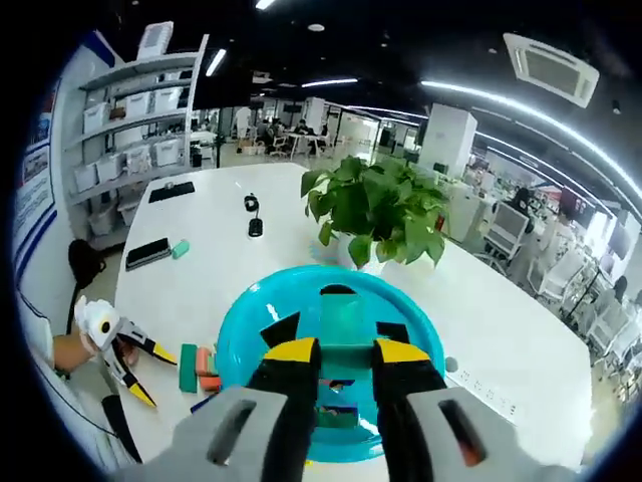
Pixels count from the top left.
Do you think the spot at pixel (x=486, y=395) or the spot at pixel (x=431, y=324) is closer to the camera? Reply in plain English. Answer: Should be the spot at pixel (x=431, y=324).
Which is the more faraway one, the spot at pixel (x=176, y=158) or the spot at pixel (x=321, y=201)? Reply in plain English. Answer: The spot at pixel (x=176, y=158), by depth.
how far away is the spot at pixel (x=253, y=107) from the camera in this shot
Measure in m. Round it. Reply in plain English. Answer: 4.8 m.
Tell me how far into the scene the spot at pixel (x=469, y=121) sits, measured from the camera. Measure in m. Round it. Reply in plain English. Answer: It's about 3.6 m away.
What's the 3D distance the spot at pixel (x=486, y=395) to the spot at pixel (x=176, y=158), in m? Round it. Reply in plain English. Answer: roughly 2.6 m
